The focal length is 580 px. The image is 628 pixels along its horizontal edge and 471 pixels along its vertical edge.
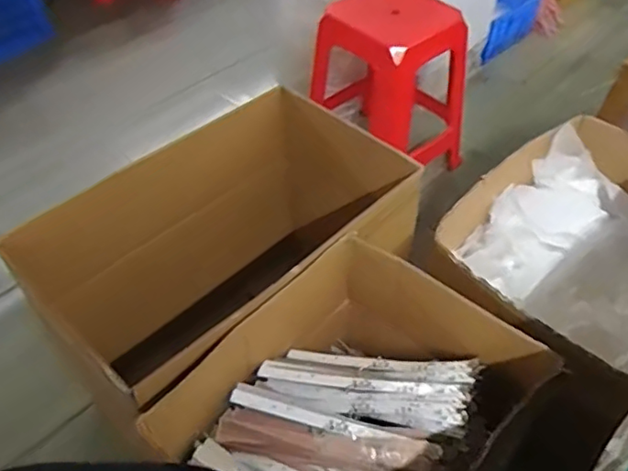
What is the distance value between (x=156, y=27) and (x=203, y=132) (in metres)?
1.619

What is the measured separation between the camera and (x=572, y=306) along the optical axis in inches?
41.35

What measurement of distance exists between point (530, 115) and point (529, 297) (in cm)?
137.1

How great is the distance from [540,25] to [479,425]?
7.547 feet

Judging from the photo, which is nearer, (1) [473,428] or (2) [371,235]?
(1) [473,428]

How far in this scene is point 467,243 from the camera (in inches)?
47.03

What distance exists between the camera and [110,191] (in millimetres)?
1044

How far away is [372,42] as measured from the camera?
150.8cm

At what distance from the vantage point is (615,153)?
128.0 centimetres

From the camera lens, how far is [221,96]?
221.6 centimetres

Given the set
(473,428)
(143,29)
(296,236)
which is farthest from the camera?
(143,29)

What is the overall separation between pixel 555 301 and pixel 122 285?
2.763ft

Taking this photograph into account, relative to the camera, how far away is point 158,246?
119.7 cm

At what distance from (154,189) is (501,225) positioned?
69.3 centimetres

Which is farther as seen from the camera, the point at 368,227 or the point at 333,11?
the point at 333,11

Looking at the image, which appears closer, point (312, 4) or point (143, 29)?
point (312, 4)

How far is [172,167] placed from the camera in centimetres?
111.9

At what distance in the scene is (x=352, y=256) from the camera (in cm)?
88.2

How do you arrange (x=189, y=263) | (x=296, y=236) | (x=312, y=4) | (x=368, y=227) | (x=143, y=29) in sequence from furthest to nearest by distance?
(x=143, y=29) → (x=312, y=4) → (x=296, y=236) → (x=189, y=263) → (x=368, y=227)

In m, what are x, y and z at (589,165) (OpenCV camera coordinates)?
(0.597, -0.152, 1.222)

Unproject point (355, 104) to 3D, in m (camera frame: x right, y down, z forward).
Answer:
(0.142, -0.447, 1.985)

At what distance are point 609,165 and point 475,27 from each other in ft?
3.109

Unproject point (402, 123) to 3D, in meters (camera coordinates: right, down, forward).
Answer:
(0.249, -0.314, 1.615)
